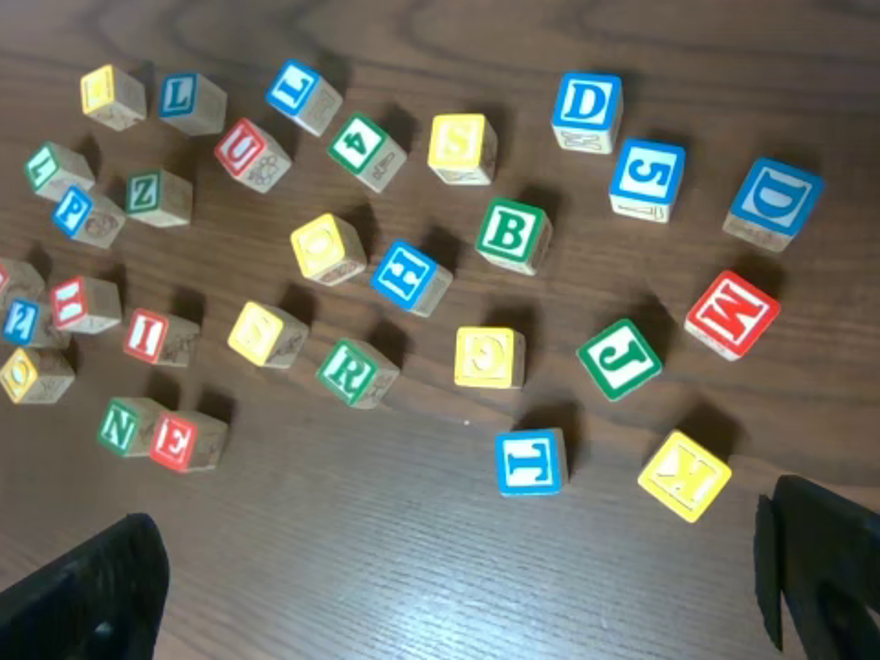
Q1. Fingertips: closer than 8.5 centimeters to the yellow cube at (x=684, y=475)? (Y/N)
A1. N

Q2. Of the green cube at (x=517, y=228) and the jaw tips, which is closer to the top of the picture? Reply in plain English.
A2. The green cube at (x=517, y=228) is closer to the top edge than the jaw tips.

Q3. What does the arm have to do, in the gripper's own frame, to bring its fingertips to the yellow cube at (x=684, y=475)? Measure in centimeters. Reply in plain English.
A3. The hand-frame displacement from the fingertips to the yellow cube at (x=684, y=475) is 10.7 centimeters right, 10.0 centimeters down and 14.4 centimeters forward.

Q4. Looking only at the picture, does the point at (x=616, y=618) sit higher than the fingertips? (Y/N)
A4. N.

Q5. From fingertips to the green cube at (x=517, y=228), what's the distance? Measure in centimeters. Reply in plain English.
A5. Distance from the claw tips to the green cube at (x=517, y=228) is estimated at 23.2 centimeters.

